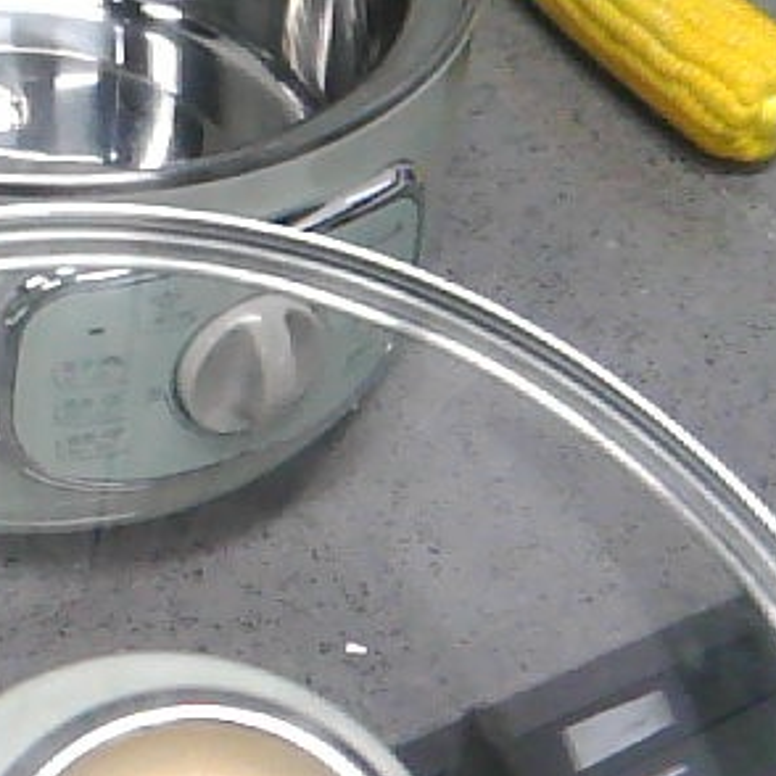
I'm wondering whether the round knob at (252,365) is less wide than 8 cm. -> yes
Work out how far the corn is from the camera's viewpoint. In centimetres, please. -> approximately 49.2 cm
